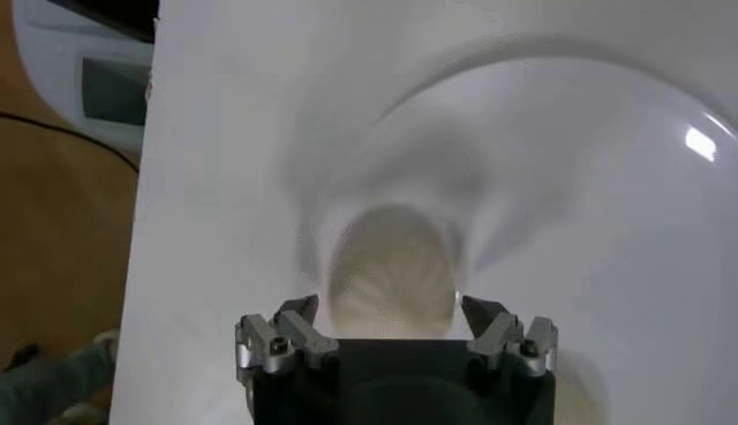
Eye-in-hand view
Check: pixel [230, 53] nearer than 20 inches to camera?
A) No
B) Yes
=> B)
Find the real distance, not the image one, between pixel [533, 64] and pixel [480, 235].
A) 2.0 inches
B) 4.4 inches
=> B)
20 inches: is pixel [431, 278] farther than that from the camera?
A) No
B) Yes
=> A)
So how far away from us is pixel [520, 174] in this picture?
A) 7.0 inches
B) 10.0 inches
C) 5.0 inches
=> B)
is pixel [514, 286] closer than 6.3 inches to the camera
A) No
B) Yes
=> A)
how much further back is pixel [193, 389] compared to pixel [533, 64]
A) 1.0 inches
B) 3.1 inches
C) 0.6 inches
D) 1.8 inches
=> D)
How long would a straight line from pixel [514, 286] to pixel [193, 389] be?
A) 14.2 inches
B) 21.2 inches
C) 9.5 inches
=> C)
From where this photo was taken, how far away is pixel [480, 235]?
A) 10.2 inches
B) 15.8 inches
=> A)
